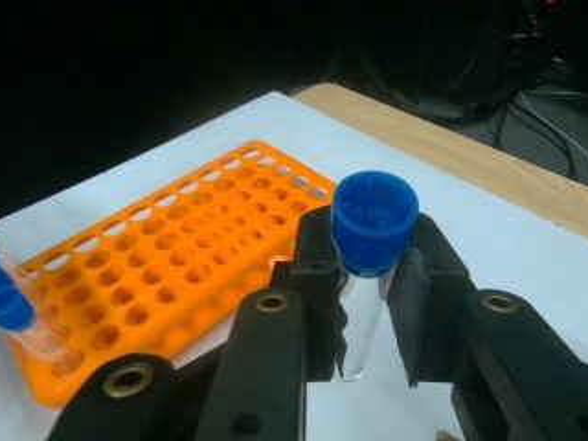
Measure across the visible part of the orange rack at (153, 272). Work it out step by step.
True size ≈ 24.2 cm
Edges: (15, 354), (332, 182)
Size in the image = √((332 − 15)² + (354 − 182)²) = 361 px
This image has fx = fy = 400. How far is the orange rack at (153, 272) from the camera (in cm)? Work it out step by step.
Distance from the camera = focal length × true size / size in the image = 400 × 24.2 / 361 = 26.8 cm
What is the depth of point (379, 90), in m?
1.54
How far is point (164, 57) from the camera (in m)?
1.07
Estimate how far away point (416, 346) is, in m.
0.08
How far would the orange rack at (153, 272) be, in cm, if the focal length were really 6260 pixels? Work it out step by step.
Distance from the camera = focal length × true size / size in the image = 6260 × 24.2 / 361 = 419.6 cm
